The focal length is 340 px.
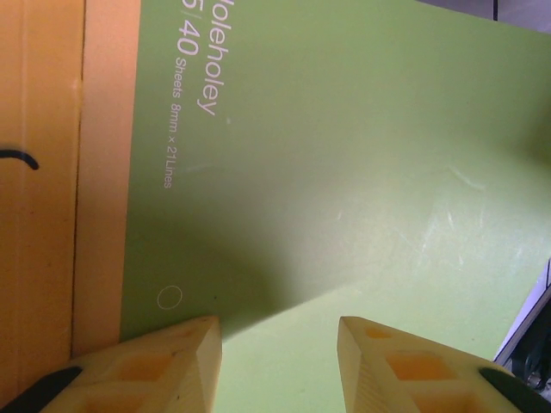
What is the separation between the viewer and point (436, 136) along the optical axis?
0.371ft

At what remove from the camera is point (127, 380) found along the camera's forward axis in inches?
2.42

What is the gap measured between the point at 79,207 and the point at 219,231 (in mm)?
31

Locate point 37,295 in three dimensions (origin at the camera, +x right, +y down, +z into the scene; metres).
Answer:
(-0.044, 0.016, 0.063)

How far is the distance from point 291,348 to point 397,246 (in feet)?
0.165

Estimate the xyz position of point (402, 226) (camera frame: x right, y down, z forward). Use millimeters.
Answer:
(45, 6, 118)

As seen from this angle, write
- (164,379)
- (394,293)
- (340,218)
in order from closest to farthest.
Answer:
(164,379) → (340,218) → (394,293)

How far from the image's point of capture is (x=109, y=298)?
0.073 m

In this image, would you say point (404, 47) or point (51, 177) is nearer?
point (51, 177)

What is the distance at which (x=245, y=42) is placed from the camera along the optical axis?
7.4 cm

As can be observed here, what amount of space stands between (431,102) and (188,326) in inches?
3.85

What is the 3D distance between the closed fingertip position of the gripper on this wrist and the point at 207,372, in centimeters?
2.4

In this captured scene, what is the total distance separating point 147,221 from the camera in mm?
74

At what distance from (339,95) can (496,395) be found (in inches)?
2.86

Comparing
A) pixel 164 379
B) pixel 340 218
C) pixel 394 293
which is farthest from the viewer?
pixel 394 293

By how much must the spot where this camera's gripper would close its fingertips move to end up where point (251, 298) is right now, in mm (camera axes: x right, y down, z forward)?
(-8, -9, 1)

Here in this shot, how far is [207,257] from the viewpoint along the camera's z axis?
8.4cm

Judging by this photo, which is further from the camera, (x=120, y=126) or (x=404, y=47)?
(x=404, y=47)

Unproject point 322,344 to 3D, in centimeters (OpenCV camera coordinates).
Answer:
(1.7, 4.6, 11.6)

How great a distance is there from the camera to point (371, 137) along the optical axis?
3.92 inches

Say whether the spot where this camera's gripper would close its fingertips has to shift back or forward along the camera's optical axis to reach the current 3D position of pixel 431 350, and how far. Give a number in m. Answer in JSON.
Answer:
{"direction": "back", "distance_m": 0.023}

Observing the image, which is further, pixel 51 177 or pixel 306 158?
pixel 306 158

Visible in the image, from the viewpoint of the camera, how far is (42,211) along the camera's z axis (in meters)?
0.061

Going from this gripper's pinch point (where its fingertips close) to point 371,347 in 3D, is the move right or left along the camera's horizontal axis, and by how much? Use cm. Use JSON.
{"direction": "right", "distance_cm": 1.9}

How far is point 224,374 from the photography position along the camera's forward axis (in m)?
0.100

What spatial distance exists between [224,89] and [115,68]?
0.87 inches
